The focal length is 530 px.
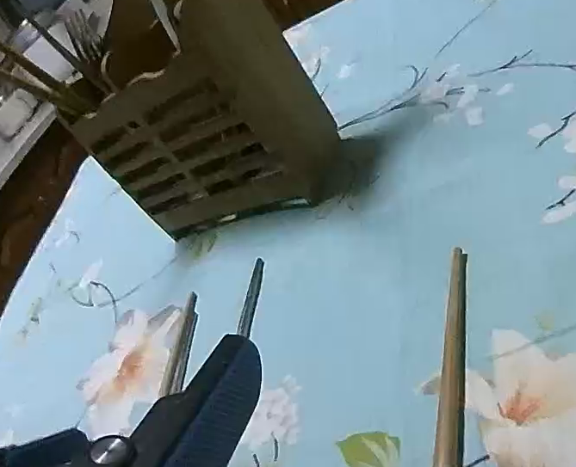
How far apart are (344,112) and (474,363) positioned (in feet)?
0.777

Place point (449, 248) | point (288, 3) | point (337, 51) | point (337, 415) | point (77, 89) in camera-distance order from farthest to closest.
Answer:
point (288, 3) > point (337, 51) > point (77, 89) > point (449, 248) > point (337, 415)

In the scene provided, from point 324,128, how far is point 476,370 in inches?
7.75

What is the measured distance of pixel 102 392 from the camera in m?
0.321

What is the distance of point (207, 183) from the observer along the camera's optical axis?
335 millimetres

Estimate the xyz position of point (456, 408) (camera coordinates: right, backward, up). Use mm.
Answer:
(55, -168, -61)

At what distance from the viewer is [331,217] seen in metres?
0.289

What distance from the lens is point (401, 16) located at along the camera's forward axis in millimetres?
440

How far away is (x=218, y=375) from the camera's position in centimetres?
10.4

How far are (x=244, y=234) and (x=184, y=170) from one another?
0.181ft

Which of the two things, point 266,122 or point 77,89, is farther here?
point 77,89

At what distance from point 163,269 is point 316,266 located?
0.496ft

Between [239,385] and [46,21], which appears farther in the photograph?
[46,21]

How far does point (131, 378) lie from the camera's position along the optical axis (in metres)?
0.308

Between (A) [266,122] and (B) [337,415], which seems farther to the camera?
(A) [266,122]

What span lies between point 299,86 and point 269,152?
1.93 inches

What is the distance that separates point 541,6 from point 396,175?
0.174m

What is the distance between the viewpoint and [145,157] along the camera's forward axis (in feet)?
1.105

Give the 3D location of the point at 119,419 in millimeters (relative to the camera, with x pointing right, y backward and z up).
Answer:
(-104, -289, -107)

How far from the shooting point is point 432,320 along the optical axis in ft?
0.656

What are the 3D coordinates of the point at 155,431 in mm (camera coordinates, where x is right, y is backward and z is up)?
(-25, -87, -34)

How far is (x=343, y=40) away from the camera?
18.85 inches

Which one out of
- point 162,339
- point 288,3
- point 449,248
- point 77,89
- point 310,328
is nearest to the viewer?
point 449,248
